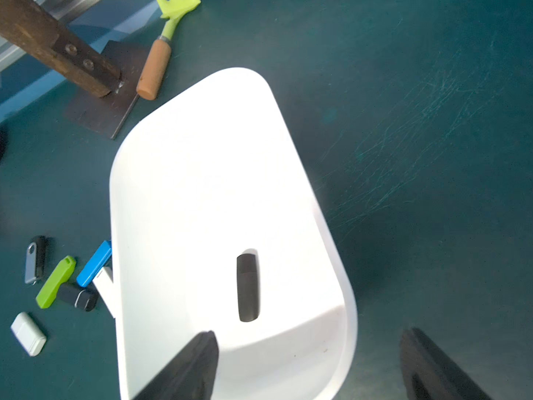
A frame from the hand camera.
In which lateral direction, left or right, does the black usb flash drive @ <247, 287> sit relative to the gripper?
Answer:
Left.
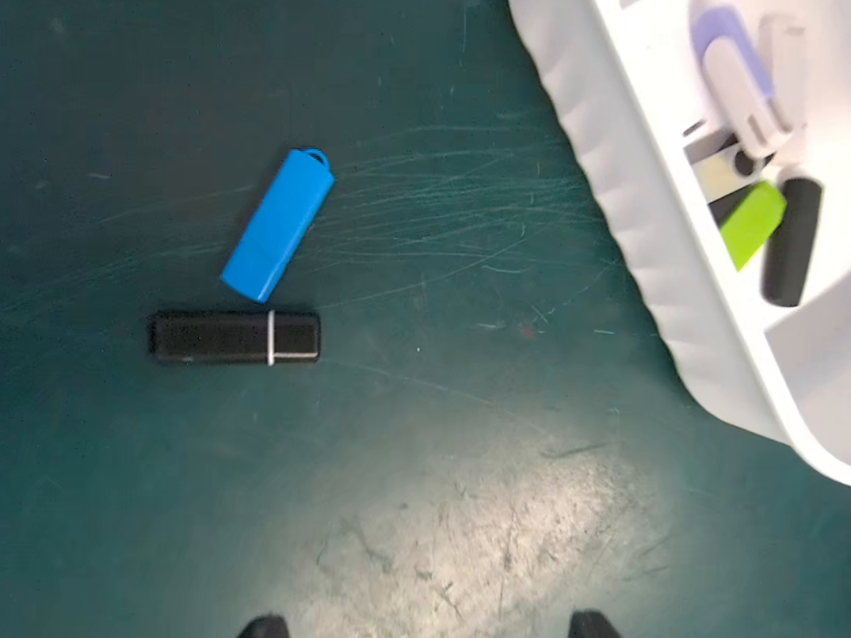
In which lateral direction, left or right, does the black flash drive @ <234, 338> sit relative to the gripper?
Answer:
Left.
